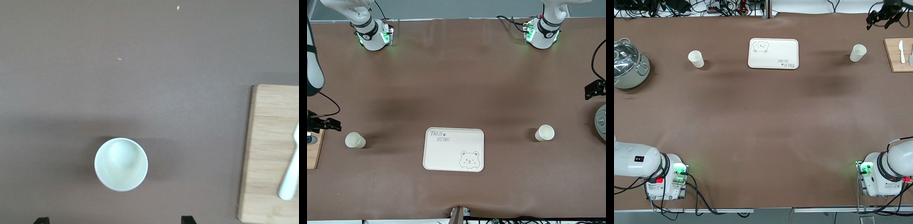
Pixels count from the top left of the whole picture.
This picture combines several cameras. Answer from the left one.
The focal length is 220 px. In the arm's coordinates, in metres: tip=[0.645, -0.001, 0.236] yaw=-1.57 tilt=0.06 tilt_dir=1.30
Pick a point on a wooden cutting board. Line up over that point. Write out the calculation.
Wooden cutting board: at (275, 155)
Where the gripper would land: (130, 159)
Gap right in the picture ≈ 0.243 m
Gap up in the picture ≈ 0.008 m
Picture right, in the arm's axes = (cos(yaw), sin(yaw)) = (cos(-1.57), sin(-1.57)) = (0.001, -1.000)
Picture up, in the arm's axes = (-sin(yaw), cos(yaw)) = (1.000, 0.001)
Move = gap right · picture right + gap up · picture up = 0.243 · (0.001, -1.000) + 0.008 · (1.000, 0.001) = (0.008, -0.243) m
Target = tip + move = (0.645, -0.001) + (0.008, -0.243) = (0.653, -0.244) m
Distance to move = √(0.008² + (-0.243)²) = 0.243 m
Lined up before moving (within 0.02 m)? 0.243 ≥ 0.02, so no
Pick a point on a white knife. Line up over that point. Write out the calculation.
White knife: at (296, 153)
Where the gripper would land: (130, 159)
Gap right in the picture ≈ 0.277 m
Gap up in the picture ≈ 0.012 m
Picture right, in the arm's axes = (cos(yaw), sin(yaw)) = (cos(-1.57), sin(-1.57)) = (0.001, -1.000)
Picture up, in the arm's axes = (-sin(yaw), cos(yaw)) = (1.000, 0.001)
Move = gap right · picture right + gap up · picture up = 0.277 · (0.001, -1.000) + 0.012 · (1.000, 0.001) = (0.012, -0.277) m
Target = tip + move = (0.645, -0.001) + (0.012, -0.277) = (0.657, -0.278) m
Distance to move = √(0.012² + (-0.277)²) = 0.277 m
Lined up before moving (within 0.02 m)? 0.277 ≥ 0.02, so no
